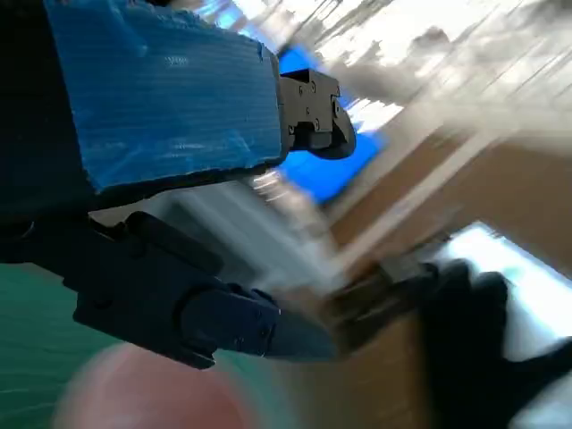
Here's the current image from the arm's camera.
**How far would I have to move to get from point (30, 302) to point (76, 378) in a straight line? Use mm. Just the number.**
94

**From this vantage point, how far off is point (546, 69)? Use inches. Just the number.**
110.5

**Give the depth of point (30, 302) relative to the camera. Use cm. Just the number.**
35.9

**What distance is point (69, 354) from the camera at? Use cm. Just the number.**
34.7

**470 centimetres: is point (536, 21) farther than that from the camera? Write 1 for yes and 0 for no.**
0

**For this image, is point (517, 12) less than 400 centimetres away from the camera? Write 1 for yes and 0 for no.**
1

